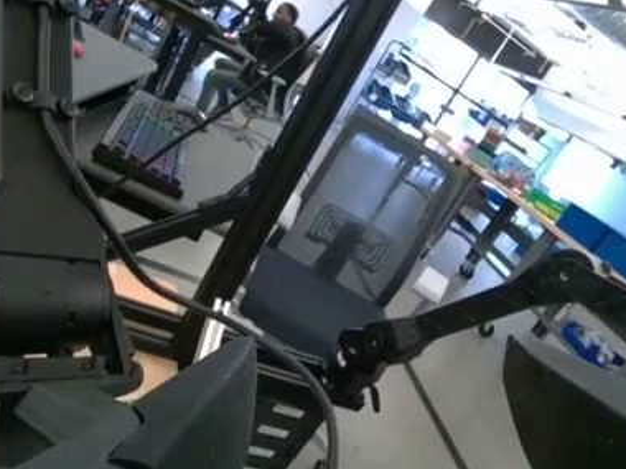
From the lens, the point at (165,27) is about 338 centimeters away.
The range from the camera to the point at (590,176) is 489 centimeters.
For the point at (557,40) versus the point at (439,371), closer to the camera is the point at (439,371).
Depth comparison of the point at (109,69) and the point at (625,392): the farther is the point at (109,69).
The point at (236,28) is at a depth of 355 centimeters.
